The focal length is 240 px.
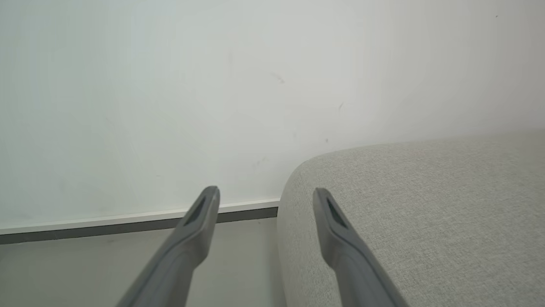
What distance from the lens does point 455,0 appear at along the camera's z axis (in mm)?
551

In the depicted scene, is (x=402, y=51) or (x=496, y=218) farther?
(x=402, y=51)

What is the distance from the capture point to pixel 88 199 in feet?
2.227

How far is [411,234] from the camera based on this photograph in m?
0.234

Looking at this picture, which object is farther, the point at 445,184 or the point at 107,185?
the point at 107,185

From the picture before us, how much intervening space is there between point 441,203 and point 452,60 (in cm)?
52.2

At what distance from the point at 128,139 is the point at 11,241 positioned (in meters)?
0.576

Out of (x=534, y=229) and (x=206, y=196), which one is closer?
(x=206, y=196)

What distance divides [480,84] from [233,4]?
662mm

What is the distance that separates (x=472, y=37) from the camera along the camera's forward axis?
23.19 inches

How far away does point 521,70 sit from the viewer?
0.635 m

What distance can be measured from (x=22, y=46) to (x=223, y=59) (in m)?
0.431

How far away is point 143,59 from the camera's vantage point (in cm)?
54.1

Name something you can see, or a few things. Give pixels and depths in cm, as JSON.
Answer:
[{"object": "white wall", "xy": [152, 81], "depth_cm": 56.3}, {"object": "skirting board", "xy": [104, 227], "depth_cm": 72.2}]

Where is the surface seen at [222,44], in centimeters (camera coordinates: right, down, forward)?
(-11.2, -23.8, 54.7)

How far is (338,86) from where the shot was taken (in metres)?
0.616

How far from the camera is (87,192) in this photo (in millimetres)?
667

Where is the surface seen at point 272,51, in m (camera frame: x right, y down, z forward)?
(-0.002, -0.230, 0.564)
